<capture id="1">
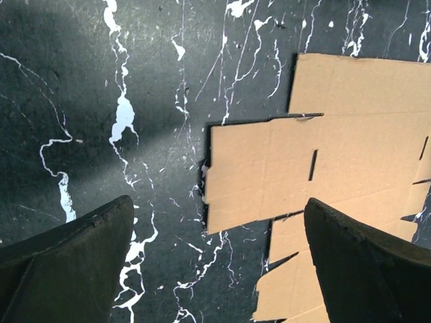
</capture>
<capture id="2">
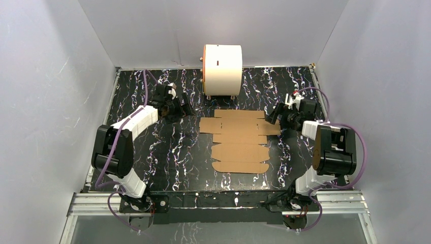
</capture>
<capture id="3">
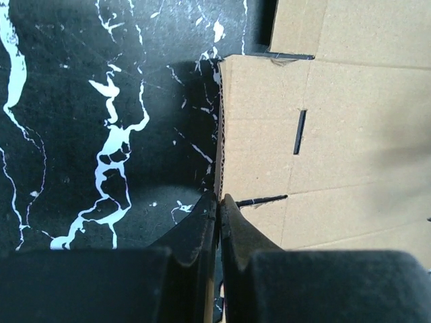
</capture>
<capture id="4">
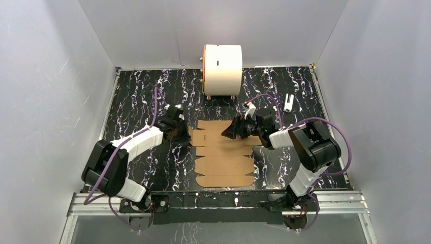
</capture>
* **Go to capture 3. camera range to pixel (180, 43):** 0.144 m
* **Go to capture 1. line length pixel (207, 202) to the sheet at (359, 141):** 0.164 m
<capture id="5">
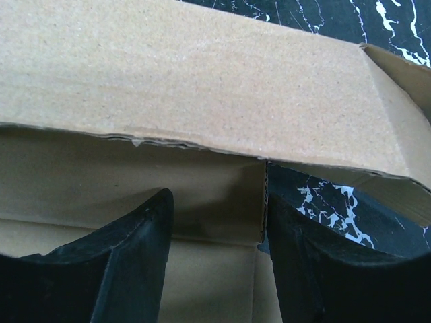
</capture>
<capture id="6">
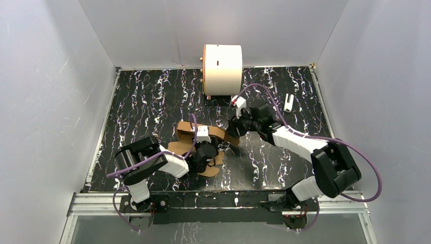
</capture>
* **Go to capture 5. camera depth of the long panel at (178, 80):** 0.066 m
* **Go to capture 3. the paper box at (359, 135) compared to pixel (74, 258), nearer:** pixel (74, 258)
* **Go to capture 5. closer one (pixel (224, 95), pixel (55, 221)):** pixel (224, 95)
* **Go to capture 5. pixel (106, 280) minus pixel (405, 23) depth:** -0.168 m
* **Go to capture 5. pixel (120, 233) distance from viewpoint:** 0.092 m
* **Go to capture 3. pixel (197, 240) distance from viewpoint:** 0.086 m
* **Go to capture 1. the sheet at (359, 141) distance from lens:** 0.278 m
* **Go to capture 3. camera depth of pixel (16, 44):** 0.122 m
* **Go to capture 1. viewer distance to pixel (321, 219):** 0.119 m
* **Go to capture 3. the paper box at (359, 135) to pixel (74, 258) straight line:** 0.212 m
